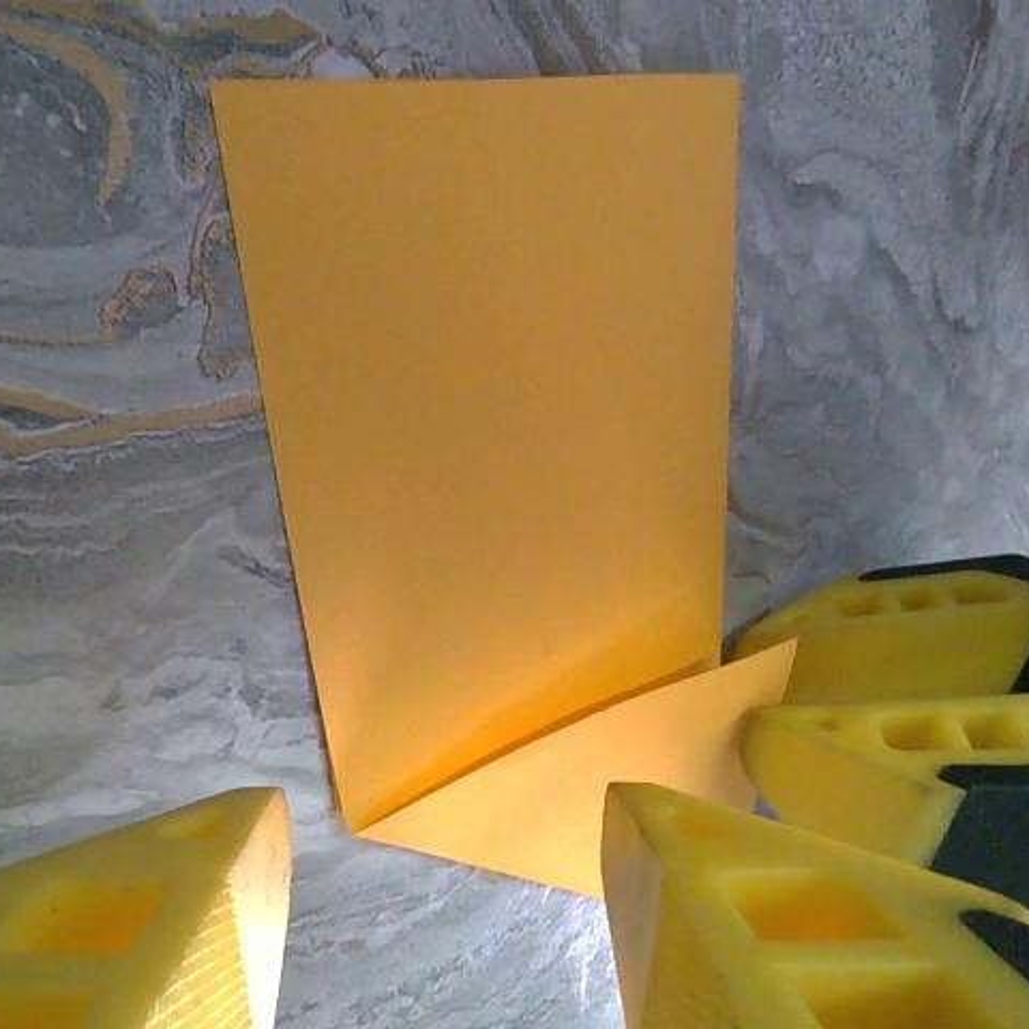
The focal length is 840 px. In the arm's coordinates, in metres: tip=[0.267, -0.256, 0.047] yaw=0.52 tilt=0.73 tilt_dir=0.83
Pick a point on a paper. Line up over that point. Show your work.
Paper: pixel (489, 266)
Spot straight below the gripper: (284, 721)
Error right in the picture: about 0.037 m
Error up in the picture: about 0.062 m
Picture right, in the arm's axes = (cos(yaw), sin(yaw)) = (cos(0.52), sin(0.52)) = (0.868, 0.497)
Picture up, in the arm's axes = (-sin(yaw), cos(yaw)) = (-0.497, 0.868)
Move = error right * picture right + error up * picture up = 0.037 * (0.868, 0.497) + 0.062 * (-0.497, 0.868) = (0.001, 0.072) m
Goal = tip + move = (0.267, -0.256) + (0.001, 0.072) = (0.268, -0.184) m
Distance to move = sqrt(0.001^2 + 0.072^2) = 0.072 m
Already lined up (within 0.02 m)? 0.072 >= 0.02, so no
